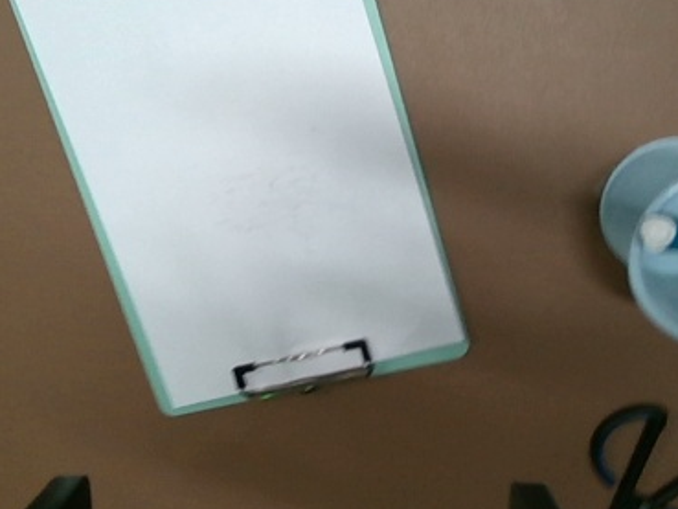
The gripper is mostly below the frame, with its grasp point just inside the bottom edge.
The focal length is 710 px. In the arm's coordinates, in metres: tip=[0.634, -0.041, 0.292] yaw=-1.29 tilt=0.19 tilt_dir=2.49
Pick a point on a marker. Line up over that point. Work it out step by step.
Marker: pixel (677, 236)
Where the gripper would land: (403, 230)
Gap right in the picture ≈ 0.137 m
Gap up in the picture ≈ 0.019 m
Picture right, in the arm's axes = (cos(yaw), sin(yaw)) = (cos(-1.29), sin(-1.29)) = (0.277, -0.961)
Picture up, in the arm's axes = (-sin(yaw), cos(yaw)) = (0.961, 0.277)
Move = gap right · picture right + gap up · picture up = 0.137 · (0.277, -0.961) + 0.019 · (0.961, 0.277) = (0.056, -0.126) m
New position = tip + move = (0.634, -0.041) + (0.056, -0.126) = (0.690, -0.167) m
Distance to move = √(0.056² + (-0.126)²) = 0.138 m
Already lined up (within 0.02 m)? 0.138 ≥ 0.02, so no
